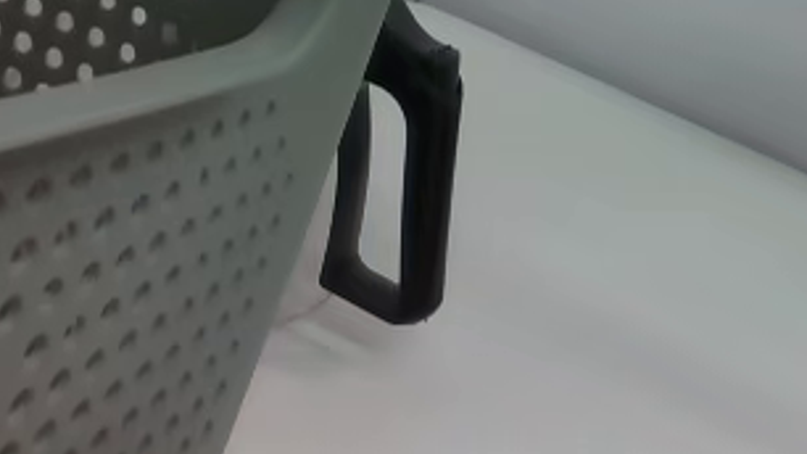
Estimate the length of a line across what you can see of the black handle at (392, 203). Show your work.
Real size ≈ 9.8 cm
Edge pixels: (377, 315), (419, 23)
Size in pixels = √((419 - 377)² + (315 - 23)²) = 295 px
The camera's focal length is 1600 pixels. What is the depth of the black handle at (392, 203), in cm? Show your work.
Depth = focal length × real size / size in pixels = 1600 × 9.8 / 295 = 53.2 cm
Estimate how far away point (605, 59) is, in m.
0.983
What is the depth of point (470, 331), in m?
0.586
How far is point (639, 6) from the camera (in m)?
0.971
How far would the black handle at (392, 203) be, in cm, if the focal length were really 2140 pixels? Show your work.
Depth = focal length × real size / size in pixels = 2140 × 9.8 / 295 = 71.1 cm
